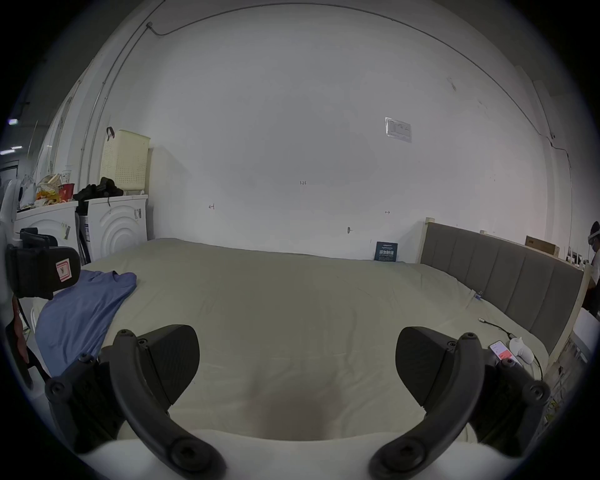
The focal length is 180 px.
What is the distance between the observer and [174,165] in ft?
3.606

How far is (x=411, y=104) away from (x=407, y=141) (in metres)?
0.369

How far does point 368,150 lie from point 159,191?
1657 mm

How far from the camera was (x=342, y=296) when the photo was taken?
0.620 m

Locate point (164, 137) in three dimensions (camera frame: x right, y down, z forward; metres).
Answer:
(-1.146, -0.870, 1.044)

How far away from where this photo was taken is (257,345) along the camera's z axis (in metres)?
0.359

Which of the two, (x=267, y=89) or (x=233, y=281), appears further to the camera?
(x=267, y=89)

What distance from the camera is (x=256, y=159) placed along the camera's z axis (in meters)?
1.092

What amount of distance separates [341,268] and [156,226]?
1.505 meters

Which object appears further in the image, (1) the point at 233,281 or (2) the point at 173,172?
(2) the point at 173,172

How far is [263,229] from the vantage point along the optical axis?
1.183 metres

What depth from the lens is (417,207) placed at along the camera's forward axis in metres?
1.117

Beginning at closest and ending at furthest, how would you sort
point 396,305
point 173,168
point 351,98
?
point 396,305 → point 351,98 → point 173,168

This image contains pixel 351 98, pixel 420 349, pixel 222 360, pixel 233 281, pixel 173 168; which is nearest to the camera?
pixel 420 349

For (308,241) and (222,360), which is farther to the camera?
(308,241)

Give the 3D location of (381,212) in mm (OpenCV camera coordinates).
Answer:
(564, -195, 1141)

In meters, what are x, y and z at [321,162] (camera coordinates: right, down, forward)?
(0.140, -0.510, 1.088)

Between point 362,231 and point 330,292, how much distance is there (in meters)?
0.659

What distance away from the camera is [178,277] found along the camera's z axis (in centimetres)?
60.5

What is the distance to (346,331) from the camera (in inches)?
17.09

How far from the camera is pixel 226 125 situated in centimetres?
103.8

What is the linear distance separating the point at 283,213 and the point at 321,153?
0.472 metres

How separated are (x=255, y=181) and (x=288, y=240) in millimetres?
458
